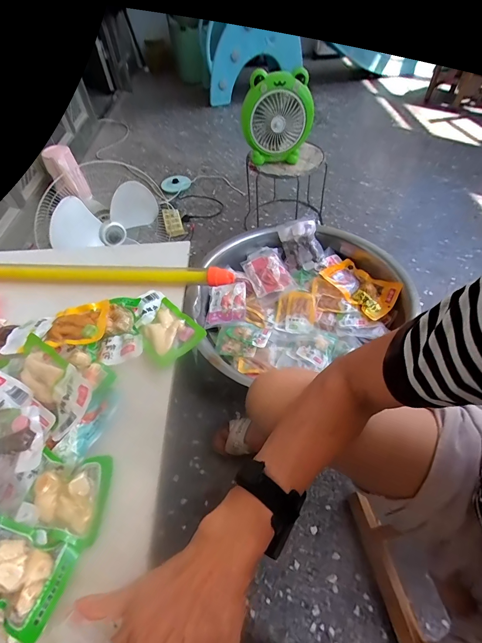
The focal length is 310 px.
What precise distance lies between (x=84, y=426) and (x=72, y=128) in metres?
2.138

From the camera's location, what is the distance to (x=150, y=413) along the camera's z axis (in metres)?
0.410

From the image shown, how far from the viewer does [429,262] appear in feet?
3.978

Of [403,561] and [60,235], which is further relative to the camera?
[60,235]

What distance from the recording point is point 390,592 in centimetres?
61.6

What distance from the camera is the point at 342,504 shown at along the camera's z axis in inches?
28.12

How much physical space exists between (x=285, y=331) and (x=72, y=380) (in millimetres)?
644

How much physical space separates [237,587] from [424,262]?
4.186 feet

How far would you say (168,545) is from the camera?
26.70 inches

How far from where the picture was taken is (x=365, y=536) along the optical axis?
26.95 inches

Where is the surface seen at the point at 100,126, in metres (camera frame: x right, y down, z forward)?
(-0.948, -1.316, 2.110)

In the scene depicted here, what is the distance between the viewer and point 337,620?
0.599 metres

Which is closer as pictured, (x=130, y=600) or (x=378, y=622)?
(x=130, y=600)

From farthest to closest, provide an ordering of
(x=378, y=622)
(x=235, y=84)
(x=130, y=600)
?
(x=235, y=84) → (x=378, y=622) → (x=130, y=600)

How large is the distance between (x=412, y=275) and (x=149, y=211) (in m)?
0.948

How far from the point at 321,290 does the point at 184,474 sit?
2.187 feet

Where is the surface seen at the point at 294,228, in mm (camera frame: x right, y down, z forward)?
(184, -319, 1072)

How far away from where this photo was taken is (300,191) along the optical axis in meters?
1.435

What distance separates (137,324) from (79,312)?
0.091m

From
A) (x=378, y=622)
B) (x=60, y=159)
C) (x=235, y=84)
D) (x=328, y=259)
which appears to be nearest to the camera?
(x=378, y=622)

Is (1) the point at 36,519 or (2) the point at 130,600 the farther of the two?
(1) the point at 36,519

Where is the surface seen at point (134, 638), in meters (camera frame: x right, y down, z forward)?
(-0.080, 0.239, 0.236)

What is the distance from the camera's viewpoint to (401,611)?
23.20 inches
